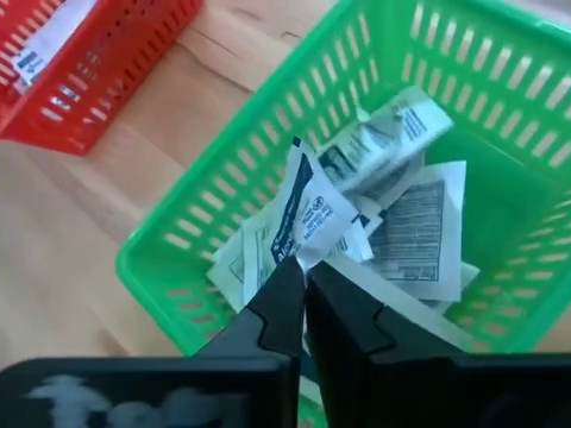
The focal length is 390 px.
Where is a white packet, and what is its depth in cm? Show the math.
Pixel: (416, 238)
Edges: (379, 228), (461, 232)
Span in the image = sqrt((461 - 379)^2 + (232 - 228)^2) = 82 px
True span ≈ 2.7 cm
Depth = focal length * true span / span in the image = 390 * 2.7 / 82 = 12.8 cm
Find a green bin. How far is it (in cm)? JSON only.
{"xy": [546, 95], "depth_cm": 13.1}
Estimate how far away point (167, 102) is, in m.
0.224
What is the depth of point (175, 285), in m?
0.146
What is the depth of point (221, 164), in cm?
14.2
